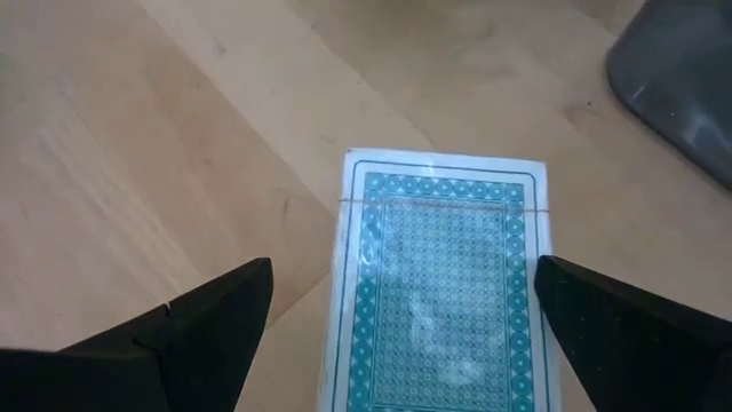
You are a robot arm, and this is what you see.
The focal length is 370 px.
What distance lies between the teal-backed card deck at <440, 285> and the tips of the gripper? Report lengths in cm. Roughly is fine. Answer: about 2 centimetres
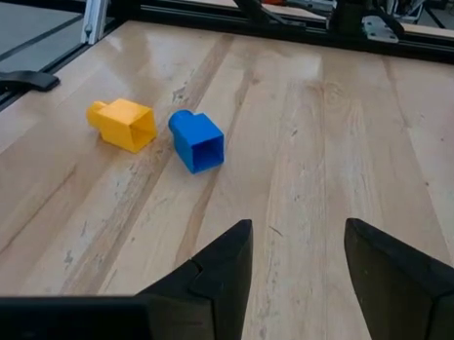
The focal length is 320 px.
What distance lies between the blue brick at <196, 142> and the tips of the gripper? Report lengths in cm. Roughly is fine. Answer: about 17 centimetres
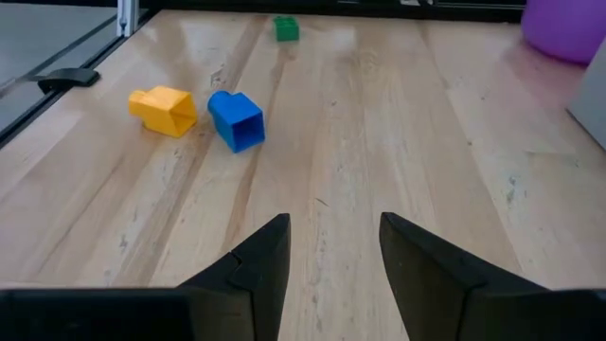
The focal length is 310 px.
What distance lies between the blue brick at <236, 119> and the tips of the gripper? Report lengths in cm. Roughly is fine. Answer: about 17 centimetres
